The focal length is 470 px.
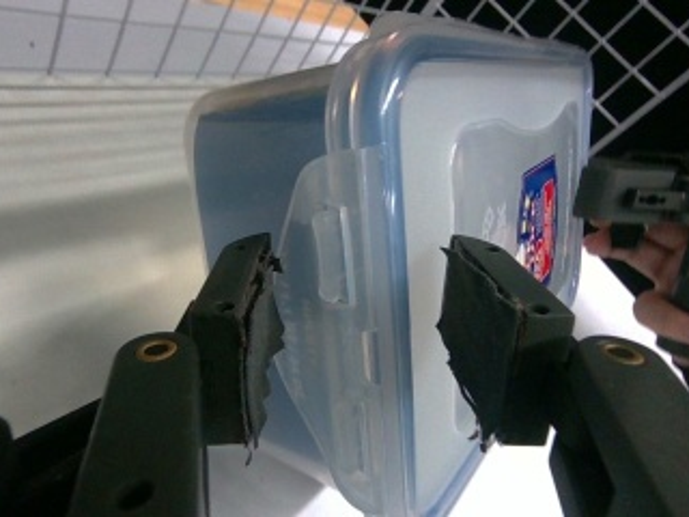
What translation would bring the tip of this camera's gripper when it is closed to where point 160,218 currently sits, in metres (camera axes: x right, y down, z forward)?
(-0.075, -0.023, 0.065)

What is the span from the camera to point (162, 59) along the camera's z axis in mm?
236

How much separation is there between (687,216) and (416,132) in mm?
187

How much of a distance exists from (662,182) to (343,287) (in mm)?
193

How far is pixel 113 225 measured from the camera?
165 mm

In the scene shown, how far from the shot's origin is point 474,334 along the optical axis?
0.086m

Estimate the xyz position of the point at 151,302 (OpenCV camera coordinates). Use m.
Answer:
(-0.067, 0.015, 0.157)

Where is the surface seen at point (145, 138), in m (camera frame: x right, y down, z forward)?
(-0.087, -0.052, 0.199)

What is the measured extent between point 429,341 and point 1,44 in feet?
0.675

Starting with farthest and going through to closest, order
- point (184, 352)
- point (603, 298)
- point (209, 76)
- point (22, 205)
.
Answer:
point (603, 298) → point (209, 76) → point (22, 205) → point (184, 352)

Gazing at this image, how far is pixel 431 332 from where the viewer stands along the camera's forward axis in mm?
111

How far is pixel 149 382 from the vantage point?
0.191ft

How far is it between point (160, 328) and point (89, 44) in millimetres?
148

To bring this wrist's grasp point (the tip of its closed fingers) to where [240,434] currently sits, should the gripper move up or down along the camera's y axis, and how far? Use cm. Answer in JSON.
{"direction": "down", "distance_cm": 2.1}

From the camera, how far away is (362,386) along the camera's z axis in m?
0.100

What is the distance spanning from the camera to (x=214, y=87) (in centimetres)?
25.4

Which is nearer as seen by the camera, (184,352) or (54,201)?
(184,352)

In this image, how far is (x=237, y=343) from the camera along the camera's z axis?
0.073 metres

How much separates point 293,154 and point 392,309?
3.9 centimetres

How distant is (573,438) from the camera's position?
0.066 metres

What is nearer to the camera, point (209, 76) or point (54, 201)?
point (54, 201)

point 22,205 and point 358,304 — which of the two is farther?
point 22,205

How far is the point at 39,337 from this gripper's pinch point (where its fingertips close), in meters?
0.094

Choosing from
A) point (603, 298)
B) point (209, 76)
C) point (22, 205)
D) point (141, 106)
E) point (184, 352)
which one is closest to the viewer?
point (184, 352)

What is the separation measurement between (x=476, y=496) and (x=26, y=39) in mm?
278

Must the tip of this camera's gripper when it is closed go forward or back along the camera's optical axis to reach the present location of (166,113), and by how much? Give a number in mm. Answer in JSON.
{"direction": "forward", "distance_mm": 103}

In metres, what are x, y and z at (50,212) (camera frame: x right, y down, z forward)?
(-0.101, -0.016, 0.153)
